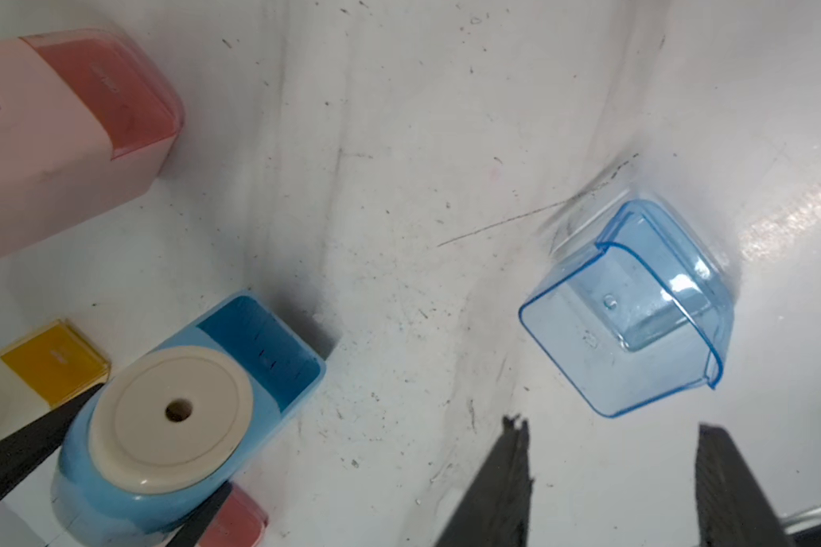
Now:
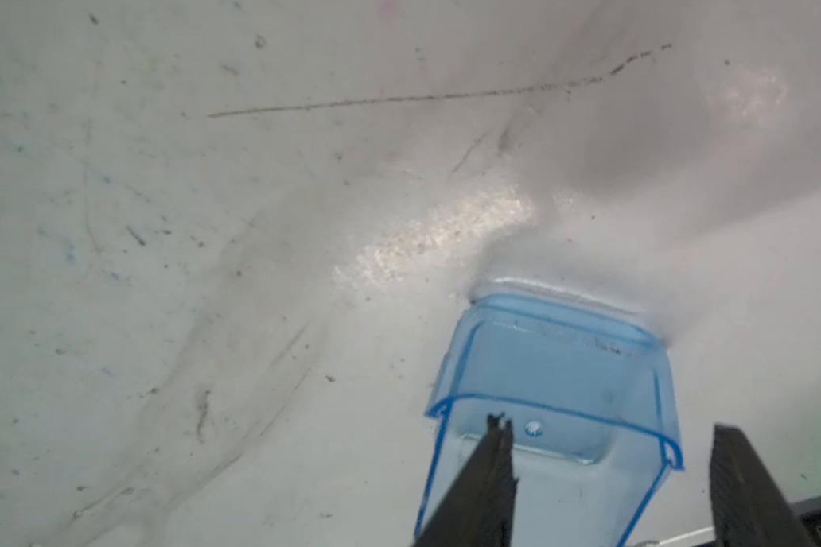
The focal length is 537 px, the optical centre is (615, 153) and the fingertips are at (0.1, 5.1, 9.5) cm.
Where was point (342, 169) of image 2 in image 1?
[498, 262]
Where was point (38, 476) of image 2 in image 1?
[411, 456]
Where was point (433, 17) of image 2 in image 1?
[515, 172]
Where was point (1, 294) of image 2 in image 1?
[380, 352]
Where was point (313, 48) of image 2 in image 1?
[469, 202]
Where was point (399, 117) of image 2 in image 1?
[515, 228]
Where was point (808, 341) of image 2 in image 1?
out of view
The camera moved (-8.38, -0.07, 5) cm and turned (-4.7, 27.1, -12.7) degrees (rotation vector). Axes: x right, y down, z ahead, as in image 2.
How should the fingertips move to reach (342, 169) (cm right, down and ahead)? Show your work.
Same point in image 1: (498, 262)
Lens distortion: small
With the camera's turn undone = (498, 262) rotated by (4.7, -27.1, 12.7) degrees = (156, 171)
Disparity in x = 156 − 342 = -186 px
Pixels from centre = 156 − 615 = -459 px
Depth = (focal length × move right − pixels from centre × move ahead) / disparity = (537 × (-8.38) − (-459) × 5) / (-186) = (-4500.06 − (-2295)) / (-186) = -2205.06 / (-186) = 11.9 cm
Right of the camera = (x − centre x) × depth / focal length = (342 − 615) × 11.9 / 537 = -6.0 cm
Down from the camera = (y − centre y) × depth / focal length = (169 − 153) × 11.9 / 537 = 0.4 cm
From the fingertips = (right, down, depth) − fingertips = (-6.0, 0.4, 11.9) − (0.1, 5.1, 9.5) = (-6.1, -4.7, 2.4) cm
Between the fingers? no
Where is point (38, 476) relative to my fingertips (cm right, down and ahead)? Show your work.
Same point in image 1: (411, 456)
Lens distortion: small, but non-square pixels can throw off triangulation
Estimated depth ≈ 15.5 cm
Right of the camera ≈ -16.8 cm
Down from the camera ≈ 8.8 cm
From the fingertips = (right, down, depth) − fingertips = (-16.8, 8.8, 15.5) − (0.1, 5.1, 9.5) = (-16.9, 3.7, 6.0) cm
Between the fingers? no
